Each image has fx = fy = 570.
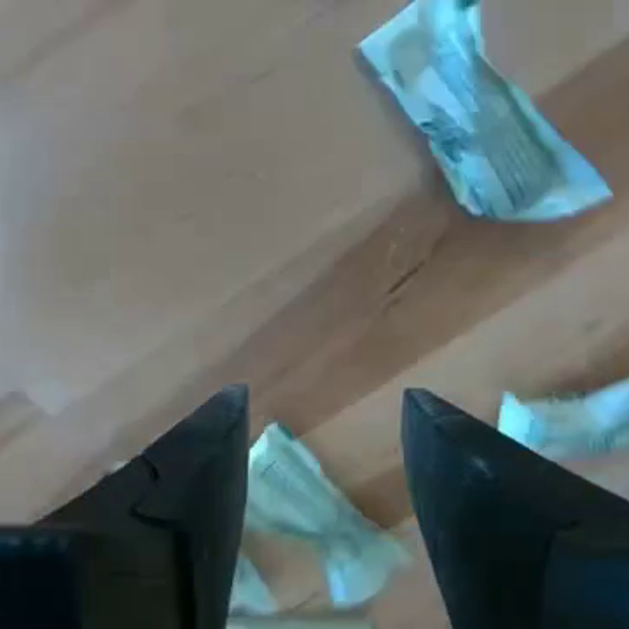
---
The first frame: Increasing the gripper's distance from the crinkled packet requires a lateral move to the left.
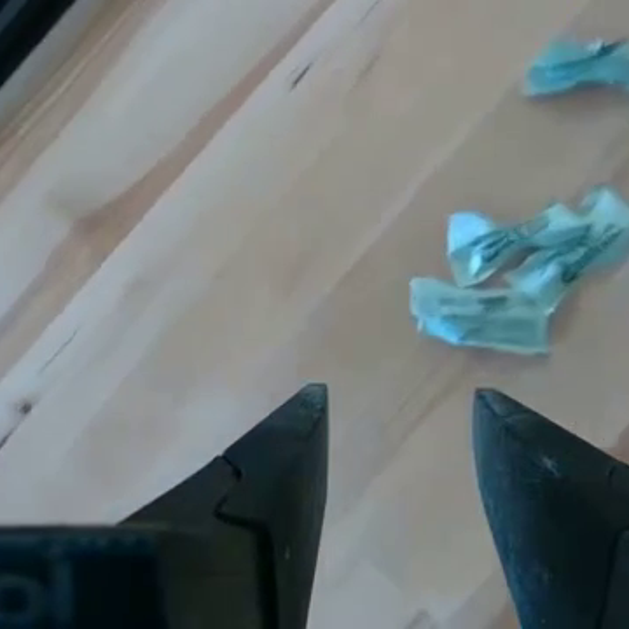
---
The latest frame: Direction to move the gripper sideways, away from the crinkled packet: left.
